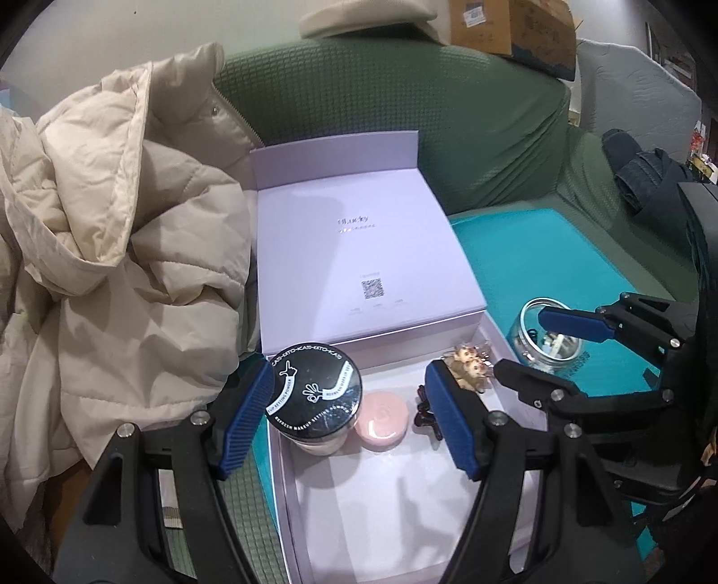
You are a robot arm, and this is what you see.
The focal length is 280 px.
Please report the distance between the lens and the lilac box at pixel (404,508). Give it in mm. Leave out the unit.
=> 177
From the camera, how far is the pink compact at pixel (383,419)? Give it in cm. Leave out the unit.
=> 22.1
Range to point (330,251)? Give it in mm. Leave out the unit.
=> 285
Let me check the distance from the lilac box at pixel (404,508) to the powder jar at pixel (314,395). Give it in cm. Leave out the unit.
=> 14.0
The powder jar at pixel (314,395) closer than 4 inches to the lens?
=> no
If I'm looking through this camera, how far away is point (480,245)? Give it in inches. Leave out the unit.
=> 15.8
